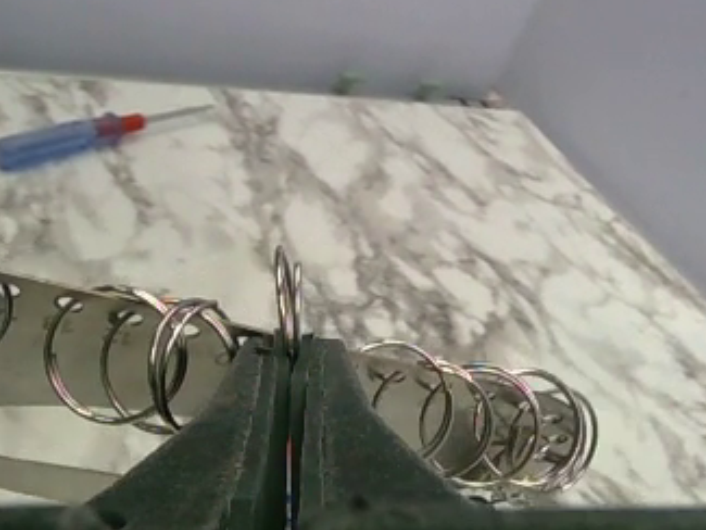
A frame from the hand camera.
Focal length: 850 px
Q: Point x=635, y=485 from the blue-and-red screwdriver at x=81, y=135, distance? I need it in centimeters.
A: ~44.9 cm.
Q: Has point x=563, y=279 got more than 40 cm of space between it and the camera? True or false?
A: True.
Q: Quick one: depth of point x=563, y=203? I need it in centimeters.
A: ~81.8 cm.
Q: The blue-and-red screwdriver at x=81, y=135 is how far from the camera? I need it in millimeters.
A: ~608 mm.
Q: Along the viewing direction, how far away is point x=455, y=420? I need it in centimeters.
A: ~15.7 cm.
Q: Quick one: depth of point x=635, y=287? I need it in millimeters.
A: ~742 mm.
